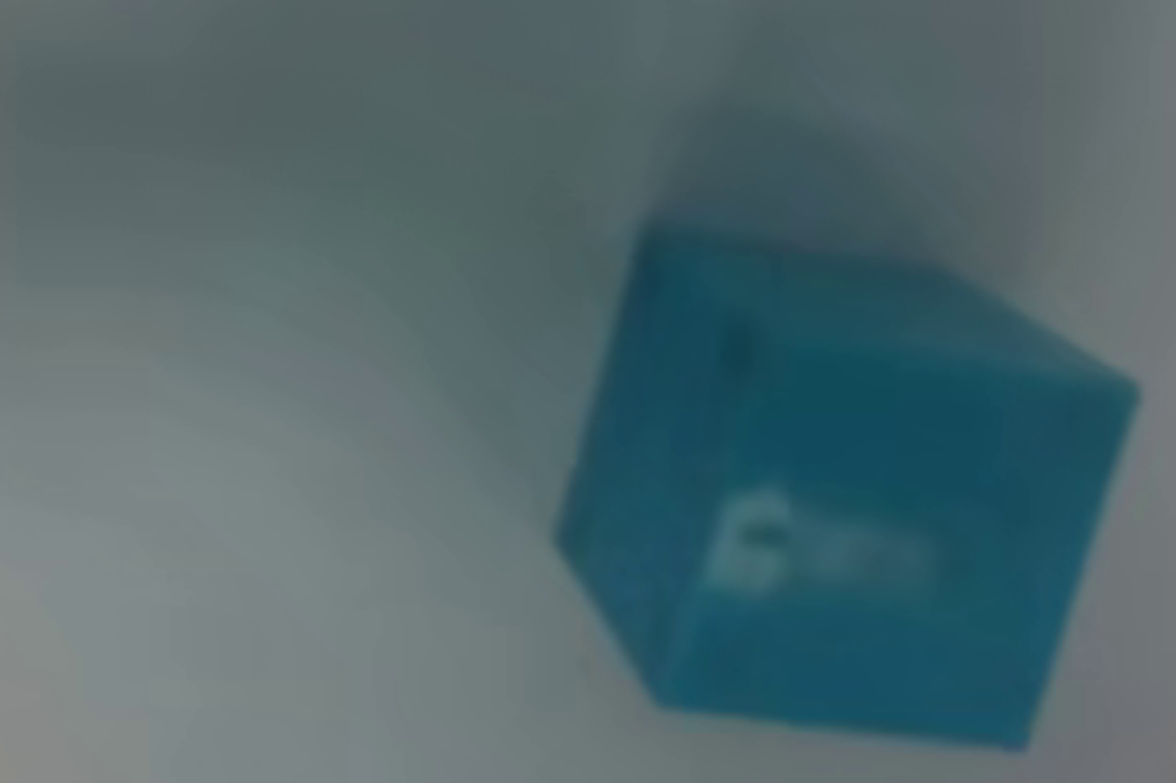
Find the true width of the blue cube. [cm] Number only. -> 5.3
Need depth of the blue cube from the camera. [cm] Number only. -> 19.4
